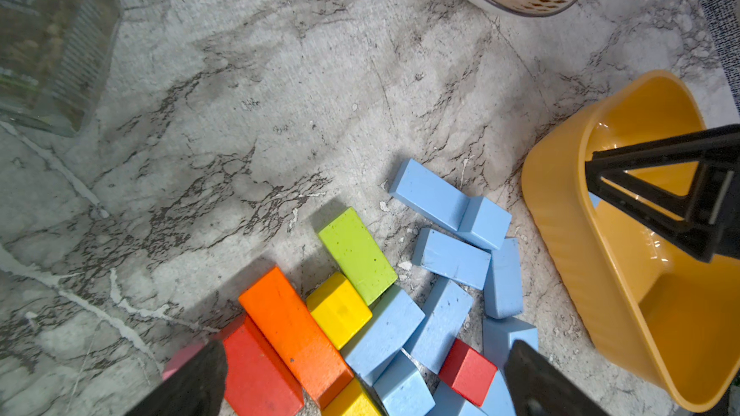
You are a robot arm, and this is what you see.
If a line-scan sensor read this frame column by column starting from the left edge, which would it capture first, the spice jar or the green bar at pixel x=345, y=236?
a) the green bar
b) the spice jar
b
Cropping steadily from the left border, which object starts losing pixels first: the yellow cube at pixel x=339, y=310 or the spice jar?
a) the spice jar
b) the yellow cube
a
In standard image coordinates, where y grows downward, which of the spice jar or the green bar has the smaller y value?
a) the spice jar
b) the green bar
a
